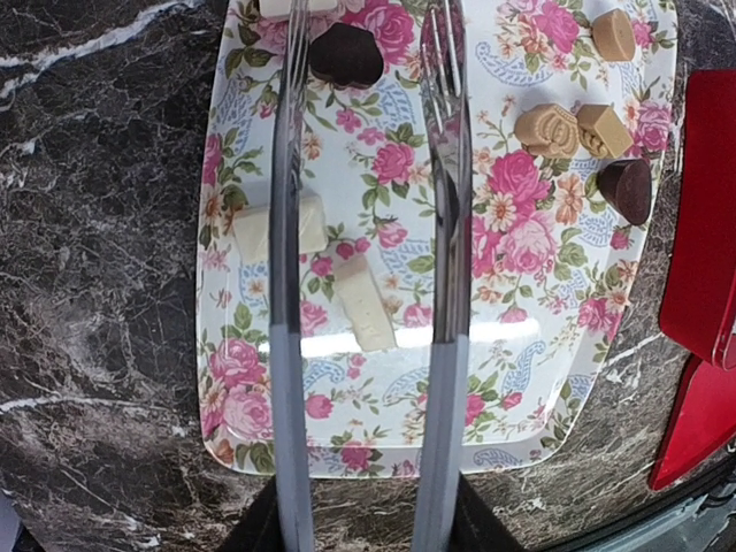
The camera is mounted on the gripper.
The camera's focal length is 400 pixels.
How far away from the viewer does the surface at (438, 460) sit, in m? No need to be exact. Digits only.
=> 0.07
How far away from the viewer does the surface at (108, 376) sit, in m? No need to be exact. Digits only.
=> 0.17
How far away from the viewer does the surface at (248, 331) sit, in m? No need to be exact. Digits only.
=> 0.17
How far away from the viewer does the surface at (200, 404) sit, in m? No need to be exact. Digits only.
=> 0.16
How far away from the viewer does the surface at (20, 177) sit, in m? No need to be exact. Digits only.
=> 0.13
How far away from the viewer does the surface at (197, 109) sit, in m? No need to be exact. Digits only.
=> 0.14
